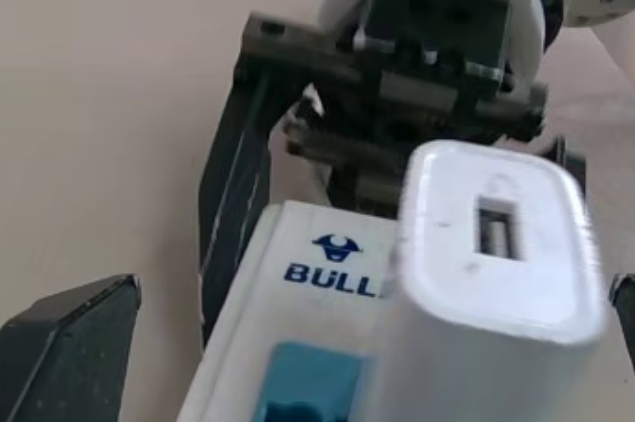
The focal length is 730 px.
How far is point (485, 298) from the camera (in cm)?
8.8
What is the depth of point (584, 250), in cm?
9.7
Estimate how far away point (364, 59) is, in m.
0.18
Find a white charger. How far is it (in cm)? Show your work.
Location: (470, 356)
Edge pixels: (382, 339), (571, 383)
Size in the image = sqrt((571 - 382)**2 + (383 - 339)**2) = 194 px
Real size ~ 2.4 cm
Depth = focal length * real size / size in the image = 730 * 2.4 / 194 = 9.0 cm
